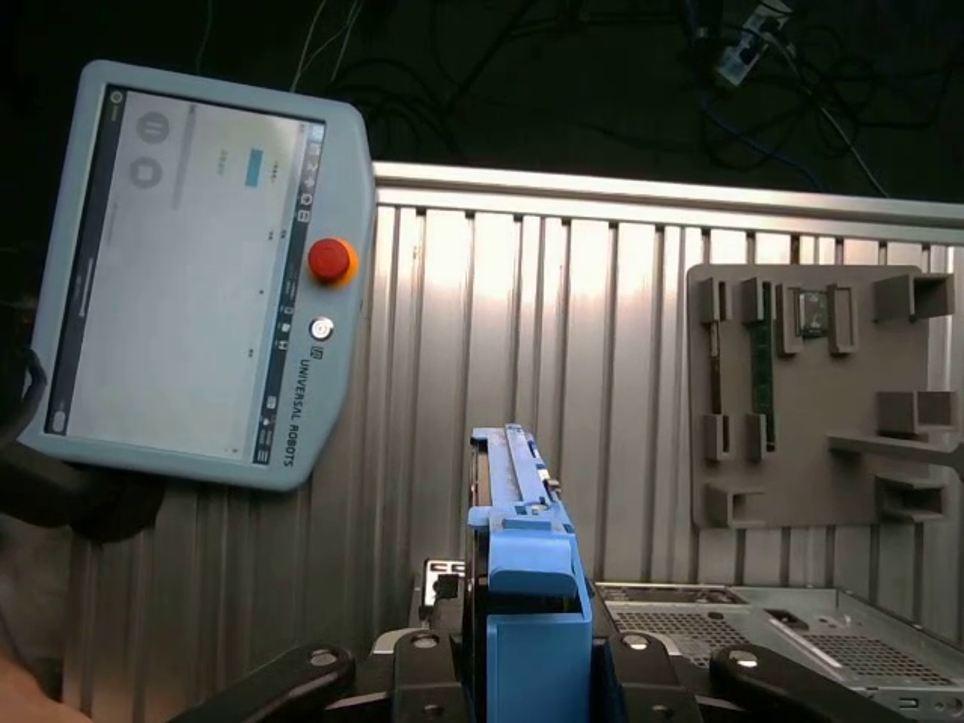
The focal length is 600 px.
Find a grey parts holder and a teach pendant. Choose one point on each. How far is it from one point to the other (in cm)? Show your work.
Grey parts holder: pixel (814, 392), depth ≈ 49.1 cm
Teach pendant: pixel (198, 271), depth ≈ 44.0 cm
Offset across the image ≈ 49.5 cm
Depth offset = 49.1 - 44.0 = 5.1 cm
Straight-line distance = sqrt(offset across the image^2 + depth offset^2) = sqrt(49.5^2 + 5.1^2) = 49.8 cm
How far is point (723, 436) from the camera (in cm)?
46.9
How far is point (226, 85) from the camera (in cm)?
44.4
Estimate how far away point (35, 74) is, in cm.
128.0
